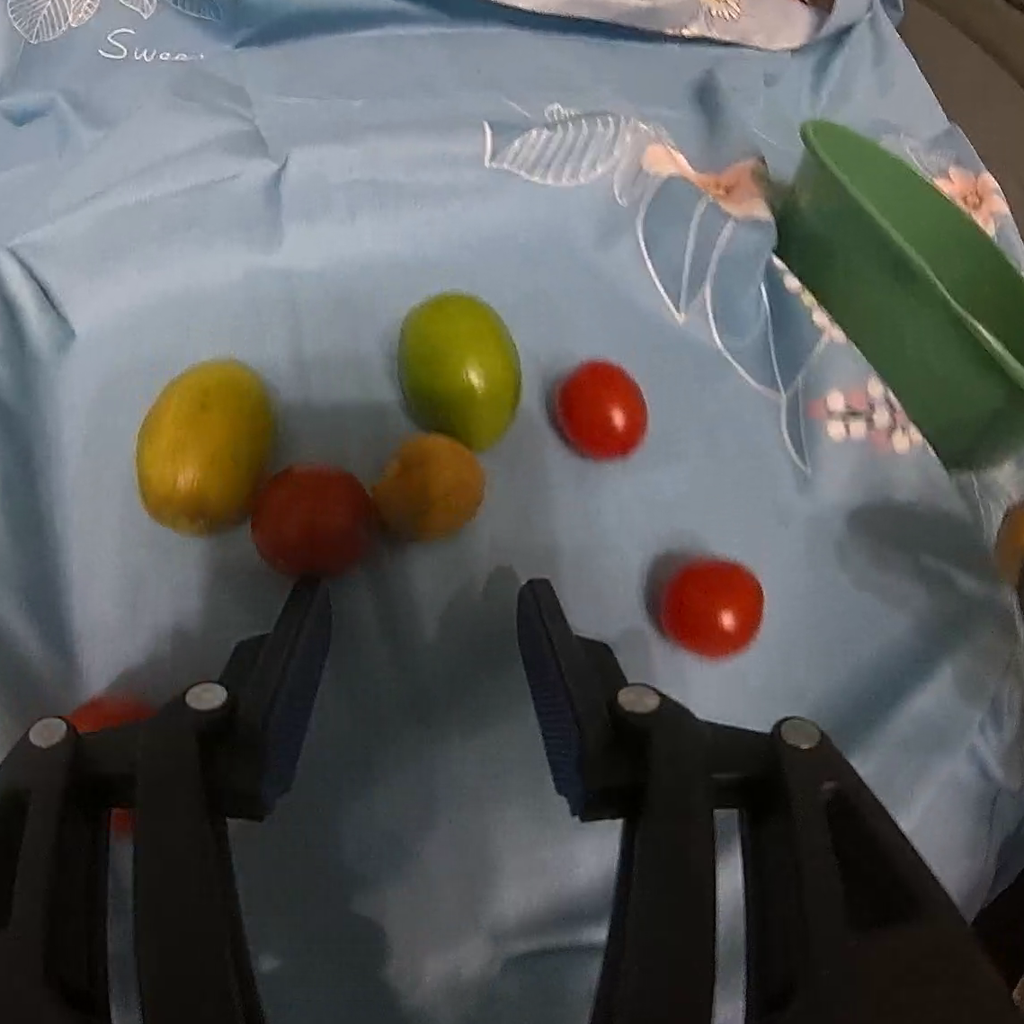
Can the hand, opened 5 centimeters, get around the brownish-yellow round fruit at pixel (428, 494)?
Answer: Yep
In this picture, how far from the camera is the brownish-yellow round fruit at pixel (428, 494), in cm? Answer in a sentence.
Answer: From the lens, the brownish-yellow round fruit at pixel (428, 494) is about 13 centimeters away.
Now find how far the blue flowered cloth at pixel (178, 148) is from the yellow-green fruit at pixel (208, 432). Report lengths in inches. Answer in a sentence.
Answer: The distance of the yellow-green fruit at pixel (208, 432) from the blue flowered cloth at pixel (178, 148) is about 6 inches.
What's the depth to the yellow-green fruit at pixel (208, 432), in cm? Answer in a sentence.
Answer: Looking through the camera, the yellow-green fruit at pixel (208, 432) is about 12 centimeters away.
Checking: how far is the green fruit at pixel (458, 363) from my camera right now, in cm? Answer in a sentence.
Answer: In this image, the depth of the green fruit at pixel (458, 363) is roughly 14 centimeters.
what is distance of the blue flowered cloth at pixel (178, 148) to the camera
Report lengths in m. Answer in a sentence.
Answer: The camera sees the blue flowered cloth at pixel (178, 148) at a depth of 0.18 meters.
